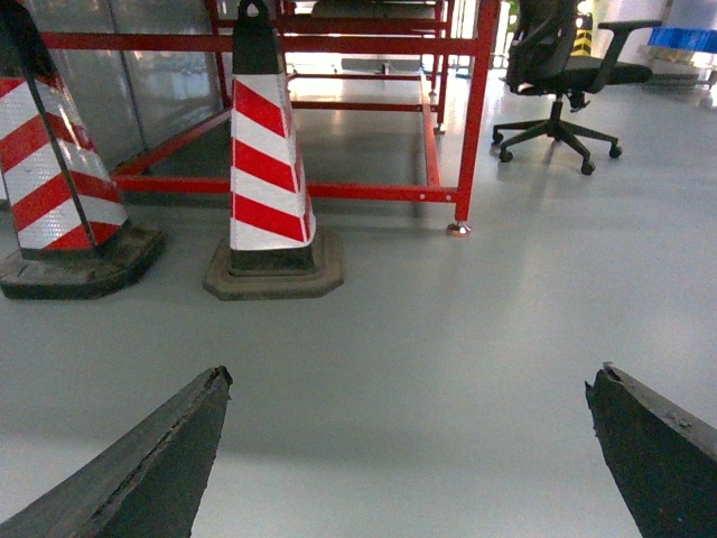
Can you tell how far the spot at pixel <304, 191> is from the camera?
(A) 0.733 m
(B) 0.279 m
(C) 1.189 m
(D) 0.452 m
C
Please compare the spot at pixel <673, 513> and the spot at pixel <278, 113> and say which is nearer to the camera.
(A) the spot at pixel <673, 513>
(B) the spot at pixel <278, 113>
A
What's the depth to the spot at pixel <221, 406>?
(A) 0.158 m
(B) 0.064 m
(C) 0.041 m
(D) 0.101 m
D
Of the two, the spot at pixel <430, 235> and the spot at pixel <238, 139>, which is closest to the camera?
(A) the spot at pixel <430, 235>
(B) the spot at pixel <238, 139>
B
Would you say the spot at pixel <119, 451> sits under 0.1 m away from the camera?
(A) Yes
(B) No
A
